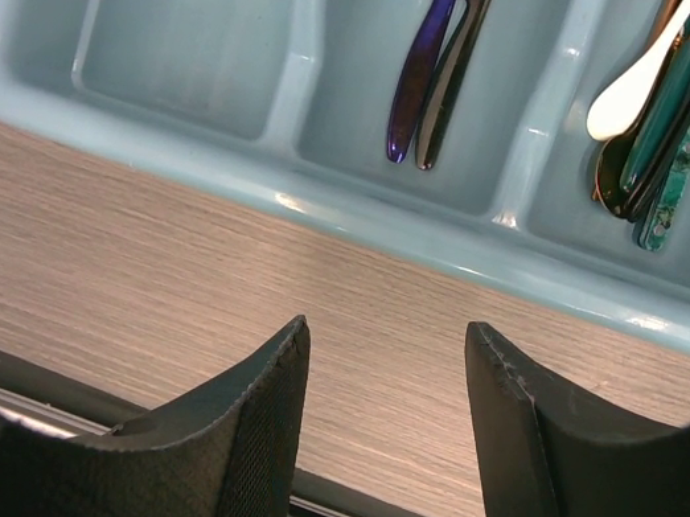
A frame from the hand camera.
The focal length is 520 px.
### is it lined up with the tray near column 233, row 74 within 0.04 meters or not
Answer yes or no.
no

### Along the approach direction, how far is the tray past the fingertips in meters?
0.195 meters

